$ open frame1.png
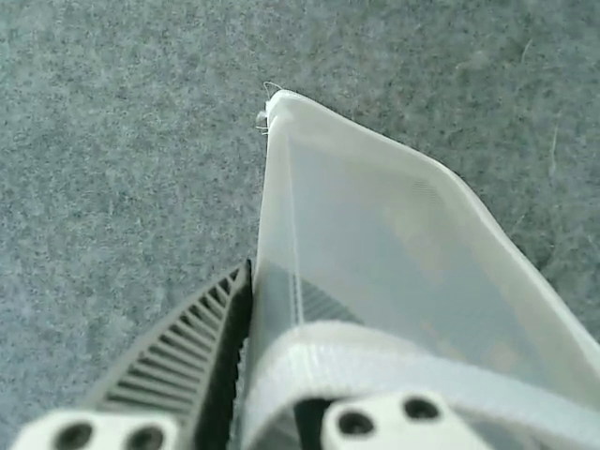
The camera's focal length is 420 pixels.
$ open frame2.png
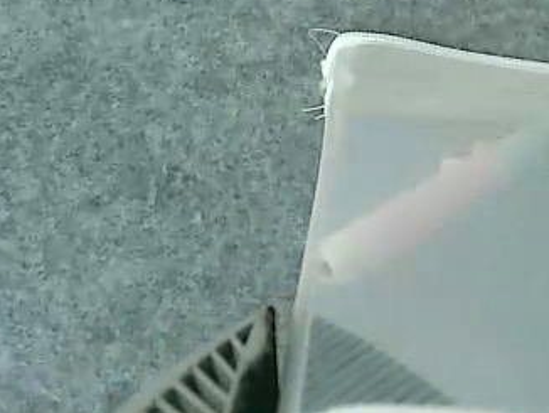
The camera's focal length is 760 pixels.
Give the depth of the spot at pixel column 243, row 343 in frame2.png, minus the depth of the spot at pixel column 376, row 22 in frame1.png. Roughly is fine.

-16 cm

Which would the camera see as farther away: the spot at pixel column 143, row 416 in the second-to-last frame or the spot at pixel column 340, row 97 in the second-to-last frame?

The spot at pixel column 340, row 97 in the second-to-last frame

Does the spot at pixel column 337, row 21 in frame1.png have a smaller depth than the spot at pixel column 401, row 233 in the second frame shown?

Nope

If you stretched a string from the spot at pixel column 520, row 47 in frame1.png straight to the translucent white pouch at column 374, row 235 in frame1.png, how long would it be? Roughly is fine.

~14 cm

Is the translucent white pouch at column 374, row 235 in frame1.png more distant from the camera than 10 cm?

Yep

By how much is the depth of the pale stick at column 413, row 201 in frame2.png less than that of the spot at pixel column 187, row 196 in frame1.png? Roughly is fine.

6 cm

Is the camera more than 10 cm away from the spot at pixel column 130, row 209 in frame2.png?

Yep

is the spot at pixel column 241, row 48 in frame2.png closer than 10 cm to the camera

Nope

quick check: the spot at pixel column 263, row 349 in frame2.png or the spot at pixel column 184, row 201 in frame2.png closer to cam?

The spot at pixel column 263, row 349 in frame2.png

